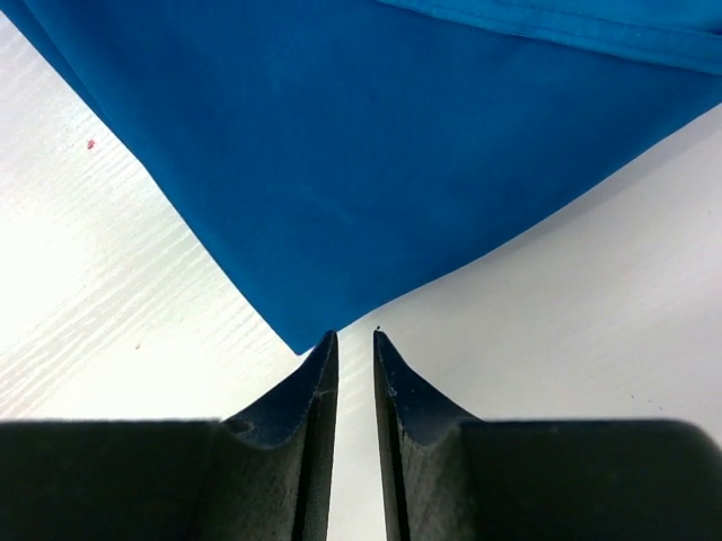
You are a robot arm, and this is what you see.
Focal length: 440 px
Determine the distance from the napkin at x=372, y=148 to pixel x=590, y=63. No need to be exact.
Roughly 76 millimetres in a straight line.
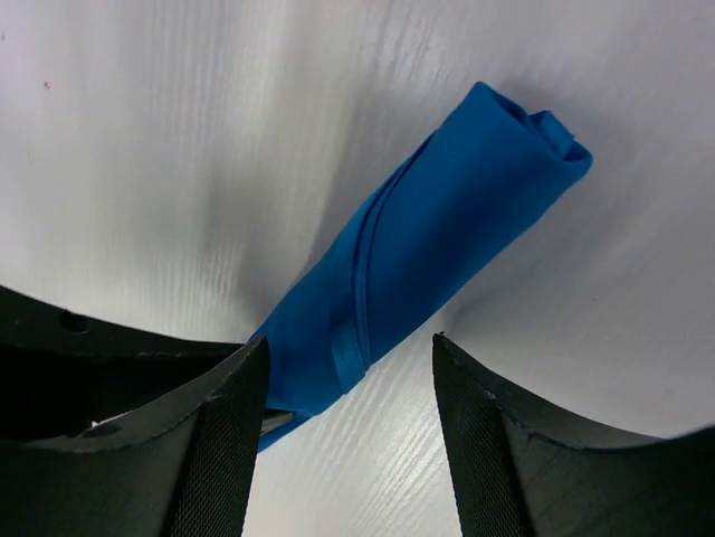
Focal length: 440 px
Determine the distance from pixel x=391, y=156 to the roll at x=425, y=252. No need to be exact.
Roughly 34 millimetres in a straight line.
